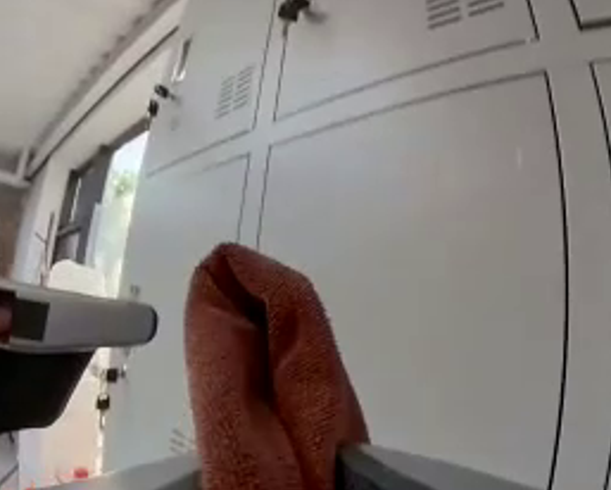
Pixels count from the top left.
How much greater is the camera distance to the locker doors located at x=417, y=277 than to the cloth located at x=262, y=467 in cm?
Answer: The locker doors located at x=417, y=277 are 16.8 cm farther back.
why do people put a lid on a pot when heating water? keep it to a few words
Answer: So it boils faster
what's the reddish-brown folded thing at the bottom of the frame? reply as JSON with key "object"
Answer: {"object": "cloth"}
In terms of distance to the camera, which is greater: the point at x=286, y=32 or the point at x=74, y=424?
Answer: My answer is the point at x=74, y=424.
Estimate the distance from the camera to the point at x=141, y=141. [cm]
Answer: The point at x=141, y=141 sits about 269.1 cm away.
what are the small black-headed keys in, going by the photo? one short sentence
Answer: The keys are in the locks on the locker doors.
how far apart the locker doors located at x=417, y=277 and the cloth located at x=262, y=467
[cm]
Answer: Just about 19.2 cm.
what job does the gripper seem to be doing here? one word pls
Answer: Cleaning
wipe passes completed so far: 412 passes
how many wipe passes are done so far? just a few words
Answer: 412 passes
